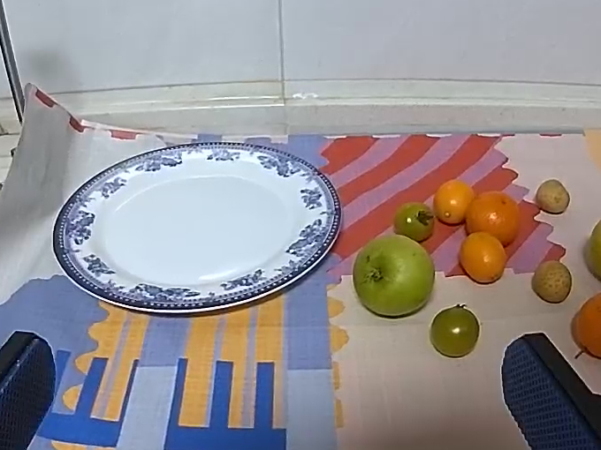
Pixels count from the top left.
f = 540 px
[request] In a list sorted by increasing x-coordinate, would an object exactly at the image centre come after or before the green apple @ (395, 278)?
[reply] Before
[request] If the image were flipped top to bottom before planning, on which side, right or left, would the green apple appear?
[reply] Right
